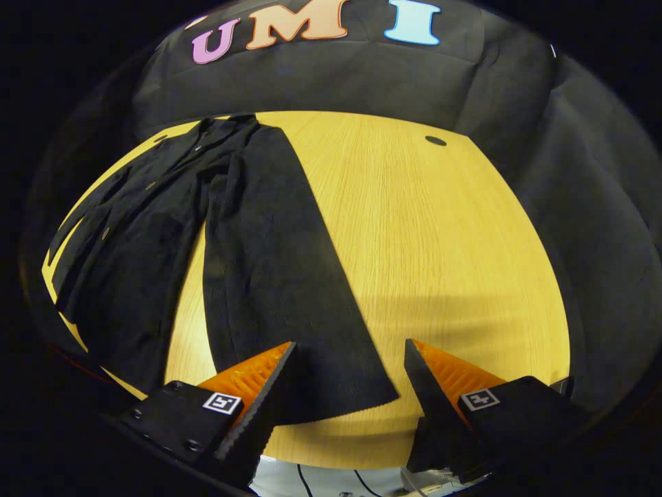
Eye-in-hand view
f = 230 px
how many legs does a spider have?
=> A spider has eight legs.
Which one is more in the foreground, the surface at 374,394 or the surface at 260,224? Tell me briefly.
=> The surface at 374,394, I think.
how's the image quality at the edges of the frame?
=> The edges are dark, with a strong fisheye vignette around the view.
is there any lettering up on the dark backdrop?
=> Yes, big colored letters
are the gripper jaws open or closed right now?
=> Open, with a gap between them
